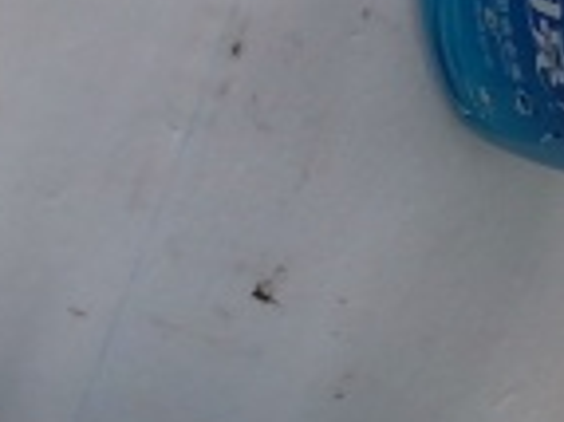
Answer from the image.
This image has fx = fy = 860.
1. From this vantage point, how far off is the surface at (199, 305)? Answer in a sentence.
The distance from the camera to the surface at (199, 305) is 26.8 cm.
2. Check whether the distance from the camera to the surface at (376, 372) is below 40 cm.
yes
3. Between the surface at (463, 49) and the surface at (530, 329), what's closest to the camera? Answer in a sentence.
Measured from the camera, the closer of the surface at (463, 49) and the surface at (530, 329) is the surface at (463, 49).
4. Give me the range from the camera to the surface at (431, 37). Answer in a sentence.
The z-distance from the camera to the surface at (431, 37) is 25.5 cm.
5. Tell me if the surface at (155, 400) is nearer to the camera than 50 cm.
yes
